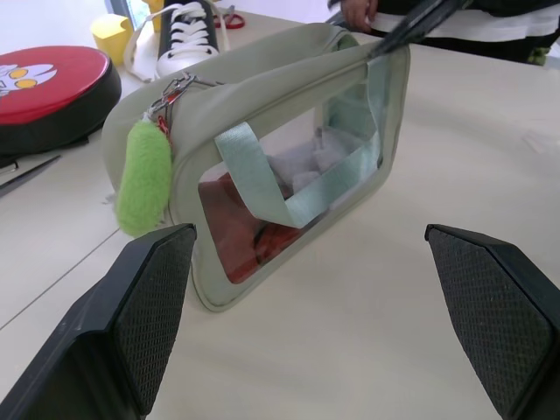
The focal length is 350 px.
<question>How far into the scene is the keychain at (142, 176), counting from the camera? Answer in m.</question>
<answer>Approx. 0.166m.</answer>
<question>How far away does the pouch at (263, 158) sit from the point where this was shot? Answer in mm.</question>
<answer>Approx. 205mm.</answer>
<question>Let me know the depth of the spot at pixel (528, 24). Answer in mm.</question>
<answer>Approx. 651mm.</answer>
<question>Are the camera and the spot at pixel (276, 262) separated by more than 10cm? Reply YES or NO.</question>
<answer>YES.</answer>
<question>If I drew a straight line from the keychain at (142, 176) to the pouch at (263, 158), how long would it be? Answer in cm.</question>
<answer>Approx. 7.0cm.</answer>
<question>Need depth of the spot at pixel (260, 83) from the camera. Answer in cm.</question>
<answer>Approx. 19.7cm.</answer>
